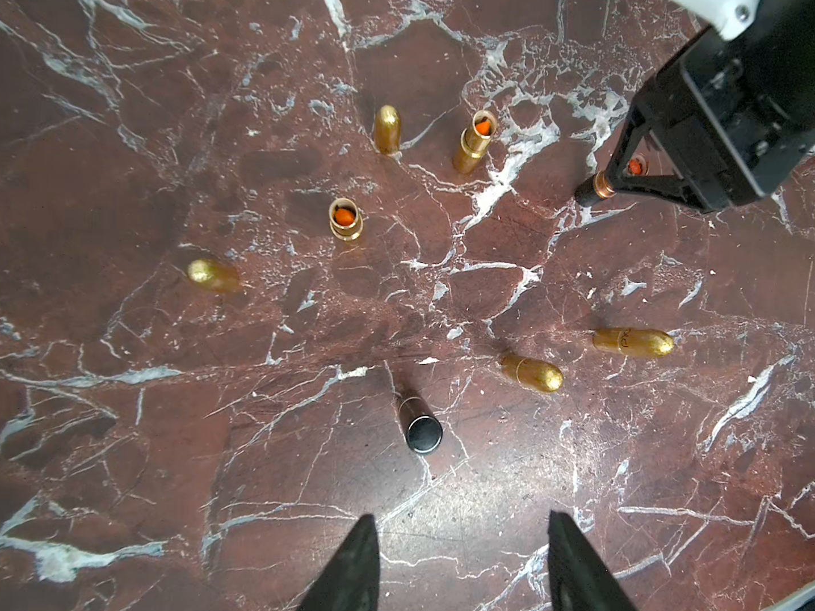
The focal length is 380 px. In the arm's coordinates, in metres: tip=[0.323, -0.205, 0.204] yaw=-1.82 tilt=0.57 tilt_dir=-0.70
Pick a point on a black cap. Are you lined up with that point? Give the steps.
Black cap: pixel (424, 432)
Going straight down, the gripper lands at: (409, 425)
Error right in the image ≈ 0.007 m
Error up in the image ≈ -0.003 m
Image right, in the arm's axes = (cos(yaw), sin(yaw)) = (cos(-1.82), sin(-1.82)) = (-0.247, -0.969)
Image up, in the arm's axes = (-sin(yaw), cos(yaw)) = (0.969, -0.247)
Move = error right × image right + error up × image up = 0.007 × (-0.247, -0.969) + (-0.003) × (0.969, -0.247) = (-0.005, -0.006) m
Goal = tip + move = (0.323, -0.205) + (-0.005, -0.006) = (0.318, -0.211) m
Distance to move = √((-0.005)² + (-0.006)²) = 0.008 m
Lined up (within 0.02 m)? 0.008 < 0.02, so yes
